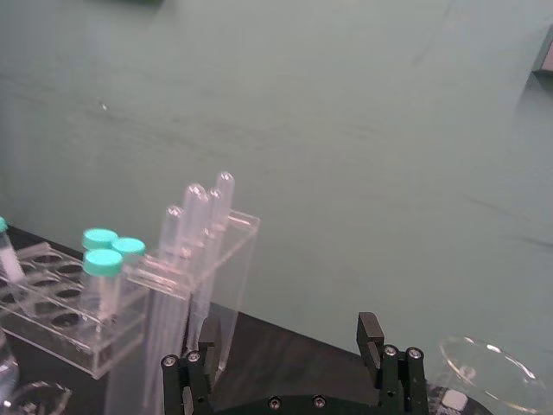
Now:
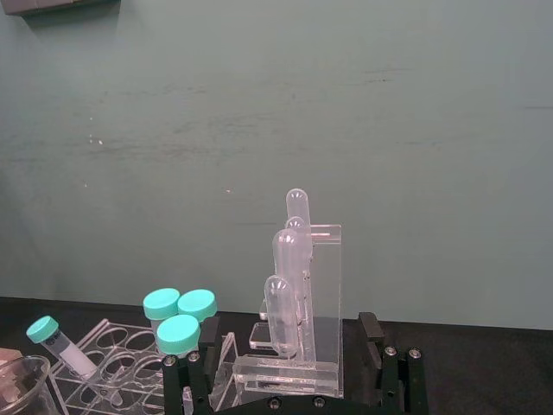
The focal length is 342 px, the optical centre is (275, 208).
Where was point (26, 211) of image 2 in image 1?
[11, 145]
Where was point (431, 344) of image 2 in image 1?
[314, 355]
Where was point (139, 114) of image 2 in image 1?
[147, 94]
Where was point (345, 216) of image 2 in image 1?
[295, 243]
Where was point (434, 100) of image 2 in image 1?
[396, 167]
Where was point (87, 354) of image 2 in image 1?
[21, 263]
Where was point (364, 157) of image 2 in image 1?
[326, 196]
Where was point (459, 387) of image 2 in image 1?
[318, 390]
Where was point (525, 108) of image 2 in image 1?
[467, 198]
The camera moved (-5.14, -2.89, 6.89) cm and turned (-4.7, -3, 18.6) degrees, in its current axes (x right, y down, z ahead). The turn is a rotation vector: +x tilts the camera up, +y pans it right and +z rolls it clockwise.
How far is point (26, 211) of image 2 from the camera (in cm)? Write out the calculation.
Same point in image 1: (11, 145)
Lens distortion: small
Corrected for the turn = (11, 145) rotated by (4.7, 3, -18.6) degrees = (26, 202)
Parallax in y = 202 - 211 = -9 px, too small to triangulate
Estimated depth ≈ 96.5 cm
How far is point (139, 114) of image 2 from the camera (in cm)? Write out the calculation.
Same point in image 1: (147, 94)
Lens distortion: small
Corrected for the turn = (147, 94) rotated by (4.7, 3, -18.6) degrees = (130, 110)
Parallax in x = 130 - 139 = -9 px, too small to triangulate
Estimated depth ≈ 78.5 cm
